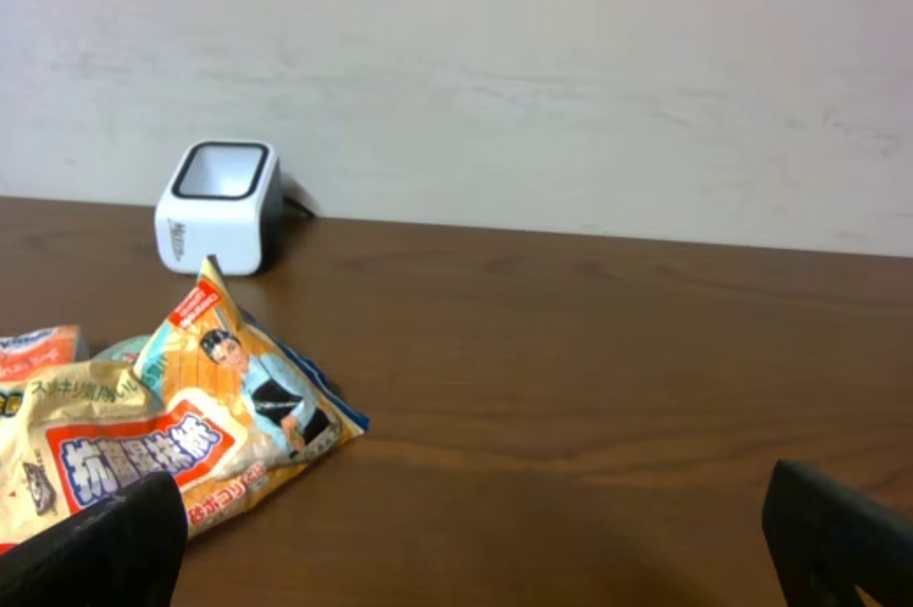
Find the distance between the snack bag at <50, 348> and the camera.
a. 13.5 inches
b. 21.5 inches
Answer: a
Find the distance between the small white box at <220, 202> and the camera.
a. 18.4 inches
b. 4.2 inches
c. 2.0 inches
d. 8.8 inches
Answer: a
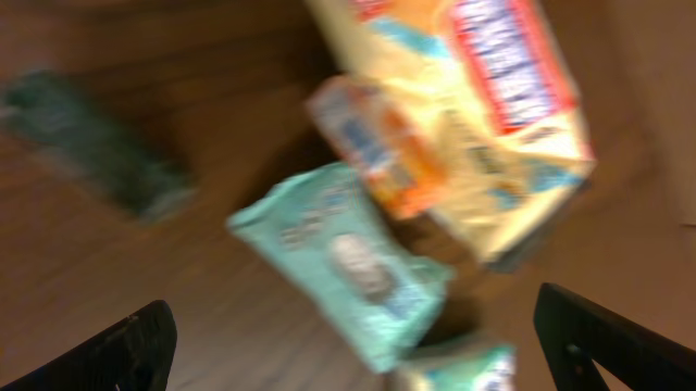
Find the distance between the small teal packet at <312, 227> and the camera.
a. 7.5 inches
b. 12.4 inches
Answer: a
